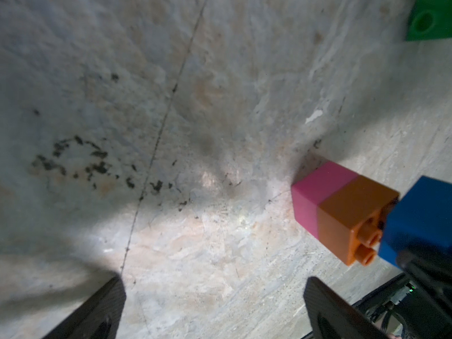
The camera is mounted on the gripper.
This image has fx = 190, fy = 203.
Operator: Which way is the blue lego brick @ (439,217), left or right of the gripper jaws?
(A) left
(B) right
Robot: (B) right
